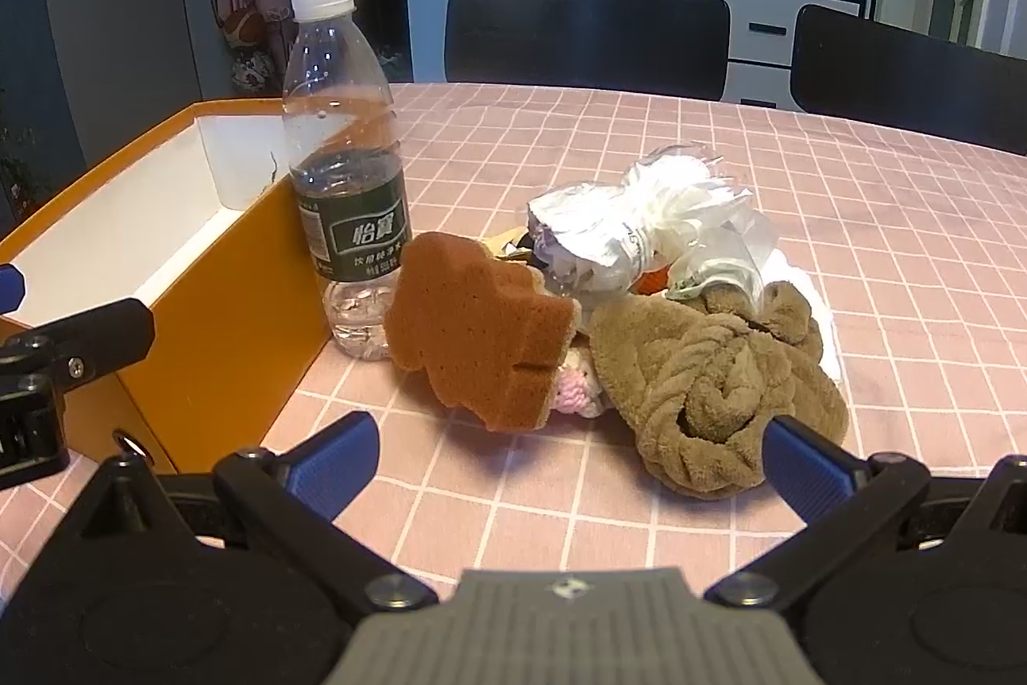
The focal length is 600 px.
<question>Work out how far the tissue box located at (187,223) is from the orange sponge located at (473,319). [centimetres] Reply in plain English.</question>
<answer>Going straight from the tissue box located at (187,223) to the orange sponge located at (473,319) covers 36.4 centimeters.</answer>
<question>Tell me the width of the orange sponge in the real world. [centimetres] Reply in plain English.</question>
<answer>In reality, the orange sponge is 7.5 centimeters wide.</answer>
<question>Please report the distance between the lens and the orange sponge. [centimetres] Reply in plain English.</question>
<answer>Along the camera's viewing axis, the orange sponge is 27.4 centimeters out.</answer>
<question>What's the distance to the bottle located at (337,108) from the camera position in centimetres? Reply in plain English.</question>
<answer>The bottle located at (337,108) lies at roughly 26.8 centimeters from the camera.</answer>
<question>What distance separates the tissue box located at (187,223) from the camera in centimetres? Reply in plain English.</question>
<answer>The distance from the camera to the tissue box located at (187,223) is 45.5 centimeters.</answer>
